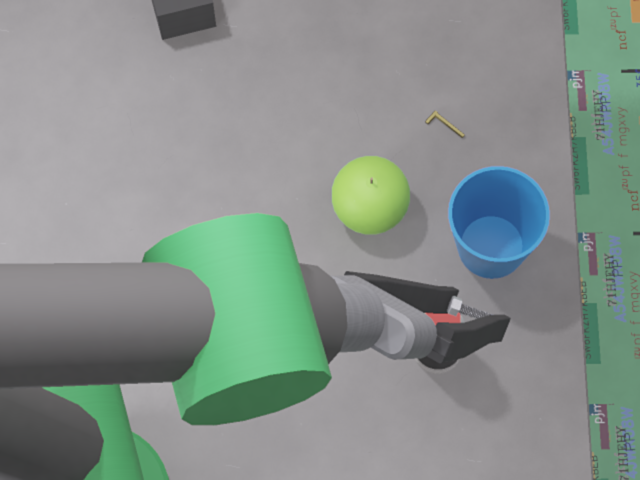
The range from the camera to the cup at <497, 220> is 1.82 m.
Comparing the bolt at <464, 309> and the spot at pixel <495, 209>, the smaller distance from the camera belongs to the bolt at <464, 309>.
Relative to the hex key at <444, 122>, the spot at pixel <589, 373> is further back by 0.65 m.
Seen from the camera, the spot at pixel <370, 217> lies at a depth of 1.77 m.
The spot at pixel <375, 168> lies at roughly 1.77 m from the camera.
The range from the camera to the spot at pixel <534, 209> is 1.76 m.
In camera coordinates, the spot at pixel <369, 369> has a depth of 1.78 m.
